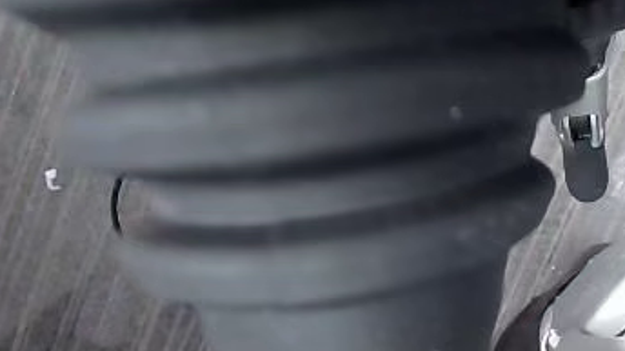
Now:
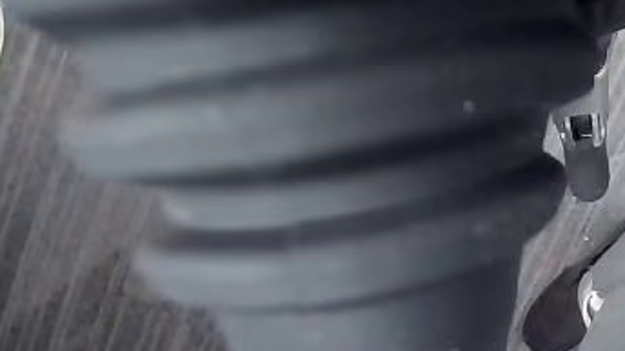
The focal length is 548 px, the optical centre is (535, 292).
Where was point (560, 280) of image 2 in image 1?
[528, 311]
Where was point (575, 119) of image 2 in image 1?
on the gripper
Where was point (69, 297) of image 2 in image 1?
[18, 341]
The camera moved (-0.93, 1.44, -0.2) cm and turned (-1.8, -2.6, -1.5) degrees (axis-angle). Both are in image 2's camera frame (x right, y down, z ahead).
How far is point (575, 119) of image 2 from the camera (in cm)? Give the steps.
In image 1: it moves with the camera, so can't triangulate
Depth by eye ~ 16.6 cm
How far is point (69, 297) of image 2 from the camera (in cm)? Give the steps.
In image 1: (18, 341)
Lens distortion: small
Corrected for the turn = (18, 341) rotated by (1.8, 2.6, 1.5) degrees = (63, 309)
Shift in y = 309 - 297 = 12 px
Pixels from centre = 309 - 292 = 17 px
Depth = (focal length * move down - pixels from centre * move ahead) / shift = (548 * 1.44 - 17 * (-0.2)) / 12 = (789.12 - (-3.4)) / 12 = 792.52 / 12 = 66.0 cm
